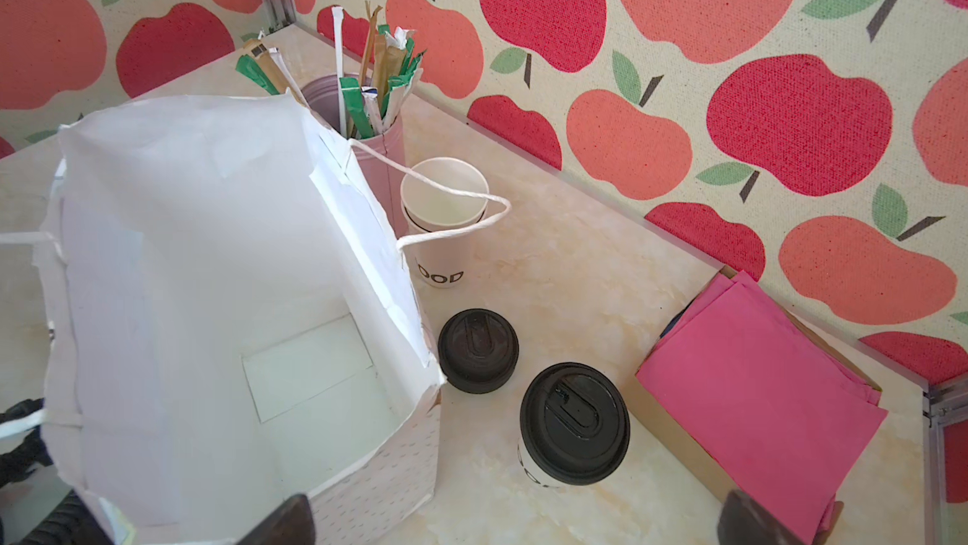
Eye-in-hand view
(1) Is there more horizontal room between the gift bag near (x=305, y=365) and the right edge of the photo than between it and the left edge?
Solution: yes
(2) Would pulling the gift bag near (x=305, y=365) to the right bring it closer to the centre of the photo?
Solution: yes
